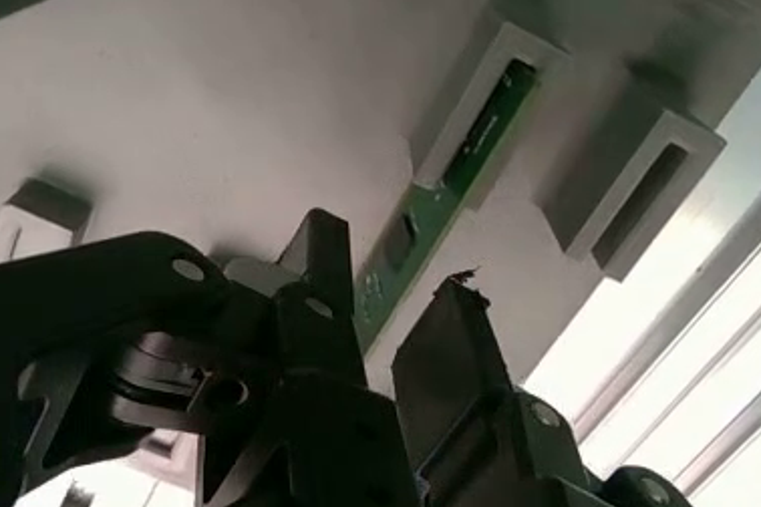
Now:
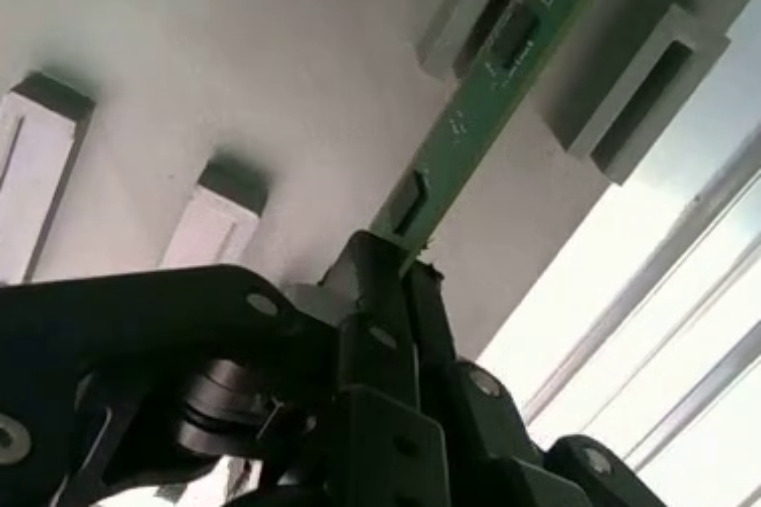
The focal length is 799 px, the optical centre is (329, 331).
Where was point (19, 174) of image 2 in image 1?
hidden
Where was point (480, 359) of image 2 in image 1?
hidden
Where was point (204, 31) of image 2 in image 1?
[197, 135]
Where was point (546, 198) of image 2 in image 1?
[547, 281]
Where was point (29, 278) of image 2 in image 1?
hidden
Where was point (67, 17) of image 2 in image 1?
[61, 126]
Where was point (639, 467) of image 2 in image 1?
out of view
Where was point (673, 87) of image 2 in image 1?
[670, 186]
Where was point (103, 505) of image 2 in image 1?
out of view
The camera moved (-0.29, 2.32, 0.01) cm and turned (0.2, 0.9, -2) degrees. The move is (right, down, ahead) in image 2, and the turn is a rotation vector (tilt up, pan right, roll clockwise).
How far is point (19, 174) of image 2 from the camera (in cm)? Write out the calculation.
Match in image 1: hidden, so can't triangulate
Depth by eye: about 19.3 cm
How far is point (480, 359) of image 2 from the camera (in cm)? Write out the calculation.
Match in image 1: hidden, so can't triangulate
Depth by eye: about 23.1 cm
